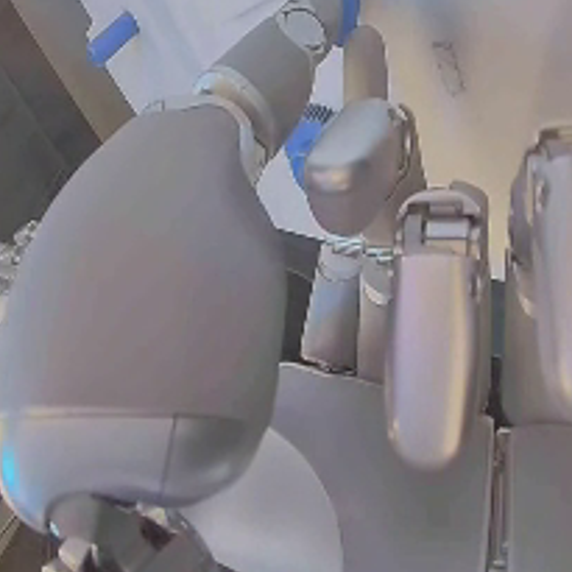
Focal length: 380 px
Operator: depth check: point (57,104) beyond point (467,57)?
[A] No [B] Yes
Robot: [B]
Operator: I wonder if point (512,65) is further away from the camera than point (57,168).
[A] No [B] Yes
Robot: [A]
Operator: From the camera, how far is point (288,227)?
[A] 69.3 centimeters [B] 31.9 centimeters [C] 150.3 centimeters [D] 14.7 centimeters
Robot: [B]
